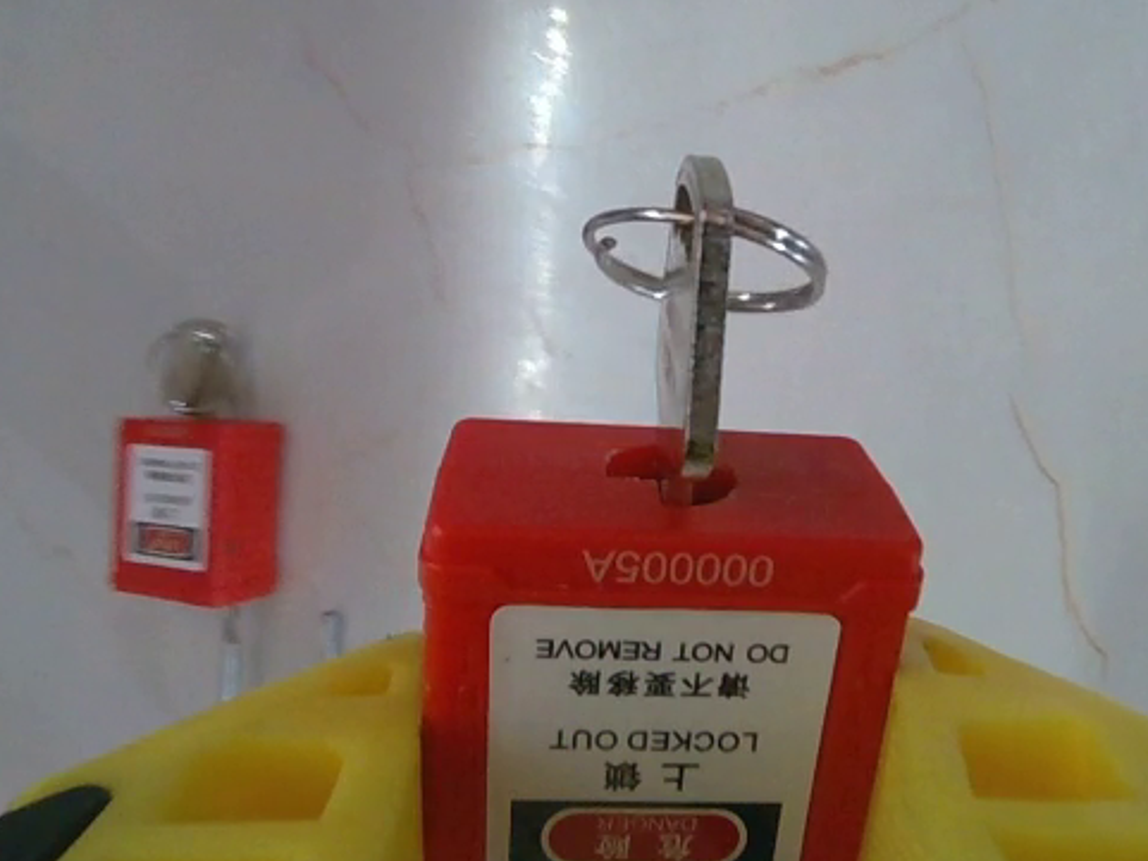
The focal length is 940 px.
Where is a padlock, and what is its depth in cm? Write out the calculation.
Pixel: (667, 614)
Edges: (426, 531), (912, 531)
Size in the image = 912 − 426 = 486 px
Real size ≈ 3.7 cm
Distance from the camera = focal length × real size ÷ size in the image = 940 × 3.7 ÷ 486 = 7.2 cm
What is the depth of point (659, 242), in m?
0.211
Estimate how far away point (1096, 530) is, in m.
0.172
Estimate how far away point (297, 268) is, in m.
0.251
